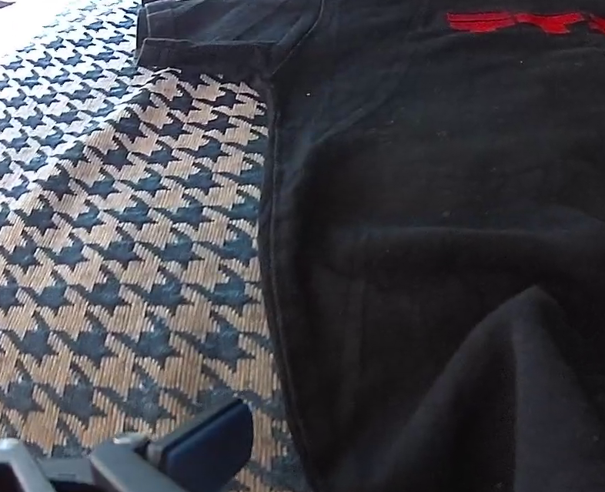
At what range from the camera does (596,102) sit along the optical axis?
0.25 metres

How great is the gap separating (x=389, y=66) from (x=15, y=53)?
275mm

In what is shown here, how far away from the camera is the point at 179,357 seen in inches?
7.20

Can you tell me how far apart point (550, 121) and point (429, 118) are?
2.27 inches

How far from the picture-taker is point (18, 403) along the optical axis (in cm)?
17.5

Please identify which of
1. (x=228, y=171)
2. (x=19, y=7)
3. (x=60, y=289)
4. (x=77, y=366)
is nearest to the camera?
(x=77, y=366)

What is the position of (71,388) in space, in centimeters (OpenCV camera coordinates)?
(-7.9, 4.5, 17.8)

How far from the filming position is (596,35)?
0.30 metres

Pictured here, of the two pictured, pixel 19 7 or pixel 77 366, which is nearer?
pixel 77 366

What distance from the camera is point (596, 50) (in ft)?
0.94

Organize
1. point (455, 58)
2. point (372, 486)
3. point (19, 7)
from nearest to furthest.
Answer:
point (372, 486)
point (455, 58)
point (19, 7)

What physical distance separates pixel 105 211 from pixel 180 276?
2.30 inches

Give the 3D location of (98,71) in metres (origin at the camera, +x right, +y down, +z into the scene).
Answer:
(-0.133, -0.108, 0.336)

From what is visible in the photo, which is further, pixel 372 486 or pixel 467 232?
pixel 467 232

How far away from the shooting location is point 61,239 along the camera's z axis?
23.3 centimetres

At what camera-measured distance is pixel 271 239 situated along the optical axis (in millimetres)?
206

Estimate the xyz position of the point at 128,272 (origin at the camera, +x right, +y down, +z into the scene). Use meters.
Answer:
(-0.067, 0.009, 0.213)

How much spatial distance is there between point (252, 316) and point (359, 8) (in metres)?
0.23

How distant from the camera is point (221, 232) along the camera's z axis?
225 millimetres

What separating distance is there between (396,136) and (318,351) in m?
0.11

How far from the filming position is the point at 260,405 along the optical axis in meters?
0.17

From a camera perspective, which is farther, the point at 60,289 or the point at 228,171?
the point at 228,171
